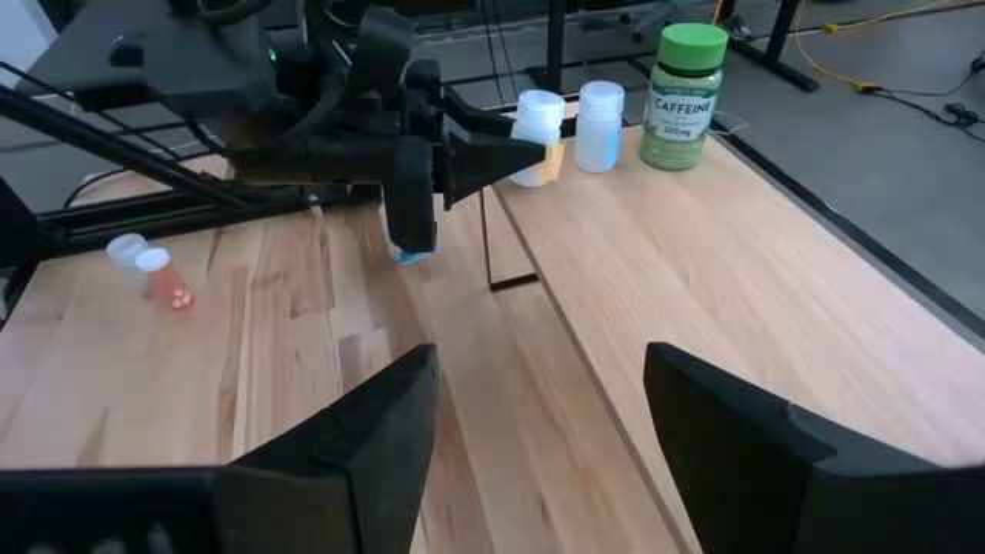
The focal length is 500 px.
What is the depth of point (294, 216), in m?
0.592
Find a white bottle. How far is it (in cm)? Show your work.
Position in the image: (604, 94)
Endpoints: (594, 172), (603, 81)
Size in pixels = √((603 - 594)² + (172 - 81)²) = 91 px
True size ≈ 6.4 cm
Depth = focal length · true size / size in pixels = 500 · 6.4 / 91 = 35.2 cm
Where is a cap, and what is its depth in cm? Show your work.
Position in the image: (693, 40)
Endpoints: (659, 46), (725, 46)
Size in pixels = 725 - 659 = 66 px
True size ≈ 4.3 cm
Depth = focal length · true size / size in pixels = 500 · 4.3 / 66 = 32.6 cm
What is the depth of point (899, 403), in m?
0.235
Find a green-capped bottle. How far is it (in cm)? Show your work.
Position in the image: (685, 76)
Endpoints: (650, 90), (715, 101)
Size in pixels = √((715 - 650)² + (101 - 90)²) = 66 px
True size ≈ 4.6 cm
Depth = focal length · true size / size in pixels = 500 · 4.6 / 66 = 34.8 cm
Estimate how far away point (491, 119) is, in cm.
33.9
